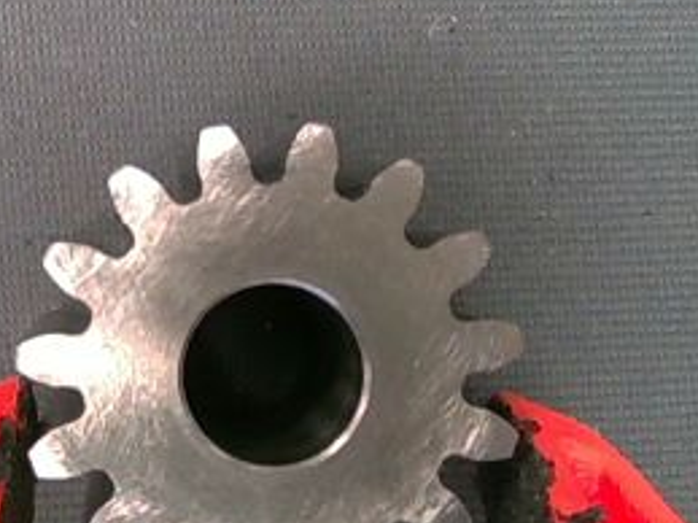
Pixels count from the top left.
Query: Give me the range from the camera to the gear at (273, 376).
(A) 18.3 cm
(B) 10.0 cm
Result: (B) 10.0 cm
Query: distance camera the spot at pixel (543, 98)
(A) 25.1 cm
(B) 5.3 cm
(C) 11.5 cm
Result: (C) 11.5 cm
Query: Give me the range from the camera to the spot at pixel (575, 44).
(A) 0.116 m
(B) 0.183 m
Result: (A) 0.116 m
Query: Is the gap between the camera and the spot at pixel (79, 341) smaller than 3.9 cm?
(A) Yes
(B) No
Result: (B) No
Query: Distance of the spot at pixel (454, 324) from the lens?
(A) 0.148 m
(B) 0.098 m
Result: (B) 0.098 m
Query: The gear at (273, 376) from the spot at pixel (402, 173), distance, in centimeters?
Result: 2.2 cm
